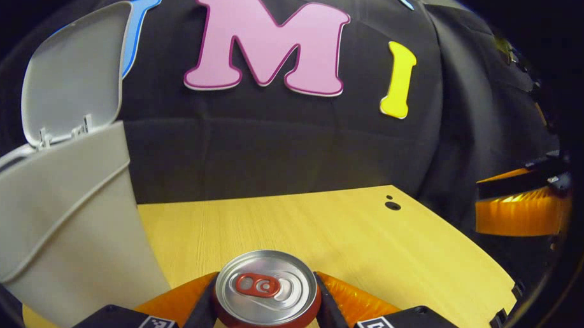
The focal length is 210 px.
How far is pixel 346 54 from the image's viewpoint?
0.432 metres

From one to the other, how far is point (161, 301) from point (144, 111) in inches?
16.60

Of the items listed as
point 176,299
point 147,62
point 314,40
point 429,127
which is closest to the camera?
point 176,299

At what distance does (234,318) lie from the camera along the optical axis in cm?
7.5

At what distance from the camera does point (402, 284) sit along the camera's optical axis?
0.293 m

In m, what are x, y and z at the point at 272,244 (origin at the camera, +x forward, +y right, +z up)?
(0.398, -0.039, -0.192)

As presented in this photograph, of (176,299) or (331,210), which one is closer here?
(176,299)

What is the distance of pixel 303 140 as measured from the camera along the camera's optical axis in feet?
1.701

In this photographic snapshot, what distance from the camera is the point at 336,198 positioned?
61.5cm

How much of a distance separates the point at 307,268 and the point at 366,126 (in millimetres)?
532

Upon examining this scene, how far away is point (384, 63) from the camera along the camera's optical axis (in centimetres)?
47.8

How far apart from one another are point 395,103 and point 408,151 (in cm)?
21.0

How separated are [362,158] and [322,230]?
0.964 ft

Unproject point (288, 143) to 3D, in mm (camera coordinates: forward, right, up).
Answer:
(509, -7, 59)

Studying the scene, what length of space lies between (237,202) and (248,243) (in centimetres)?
17.3

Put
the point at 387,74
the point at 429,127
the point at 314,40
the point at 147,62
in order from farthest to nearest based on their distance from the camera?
the point at 429,127, the point at 387,74, the point at 314,40, the point at 147,62

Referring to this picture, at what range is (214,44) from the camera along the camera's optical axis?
331 mm

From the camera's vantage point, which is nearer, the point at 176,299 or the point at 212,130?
the point at 176,299

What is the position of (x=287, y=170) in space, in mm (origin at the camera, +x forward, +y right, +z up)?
(555, -12, -20)

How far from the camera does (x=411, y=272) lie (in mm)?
324

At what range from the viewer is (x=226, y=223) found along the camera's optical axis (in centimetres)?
44.8

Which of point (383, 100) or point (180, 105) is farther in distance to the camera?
point (383, 100)

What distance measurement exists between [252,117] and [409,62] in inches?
21.38
